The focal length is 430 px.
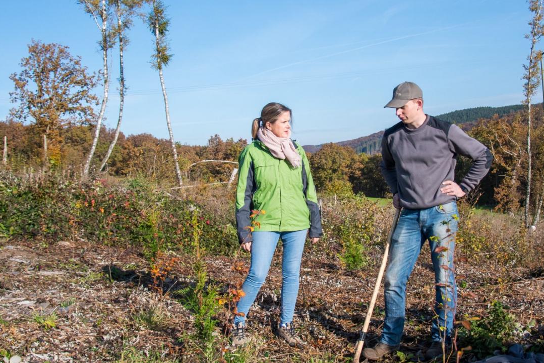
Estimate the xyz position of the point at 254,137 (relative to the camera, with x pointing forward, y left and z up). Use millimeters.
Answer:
(3311, 136, 336)

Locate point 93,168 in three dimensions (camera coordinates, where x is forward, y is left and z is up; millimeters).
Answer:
(9415, 3937, 282)

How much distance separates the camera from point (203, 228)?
7369mm

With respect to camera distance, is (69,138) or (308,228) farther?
(69,138)

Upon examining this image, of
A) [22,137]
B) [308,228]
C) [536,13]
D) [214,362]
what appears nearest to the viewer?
[214,362]

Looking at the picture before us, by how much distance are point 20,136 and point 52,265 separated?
1172 inches

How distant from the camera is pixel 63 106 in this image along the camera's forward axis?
23.8 metres

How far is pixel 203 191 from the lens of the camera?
1124cm

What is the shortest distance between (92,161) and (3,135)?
1840 cm

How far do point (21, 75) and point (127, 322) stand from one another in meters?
24.8

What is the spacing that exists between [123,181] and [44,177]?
2.29 metres

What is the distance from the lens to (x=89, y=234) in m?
6.81

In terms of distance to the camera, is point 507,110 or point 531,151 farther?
point 507,110

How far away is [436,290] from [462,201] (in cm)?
591

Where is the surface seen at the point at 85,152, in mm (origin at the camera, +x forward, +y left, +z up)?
(30517, 13266, 2100)

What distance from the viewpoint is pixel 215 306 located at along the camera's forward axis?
3061mm

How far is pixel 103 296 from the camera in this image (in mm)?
4066

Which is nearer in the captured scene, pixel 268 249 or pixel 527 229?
pixel 268 249

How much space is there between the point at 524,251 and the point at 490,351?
5.01 metres

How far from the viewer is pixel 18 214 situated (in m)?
6.79

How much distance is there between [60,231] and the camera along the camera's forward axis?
6613 mm

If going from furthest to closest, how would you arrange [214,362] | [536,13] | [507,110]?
[507,110]
[536,13]
[214,362]

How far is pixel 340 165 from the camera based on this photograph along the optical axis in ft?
189
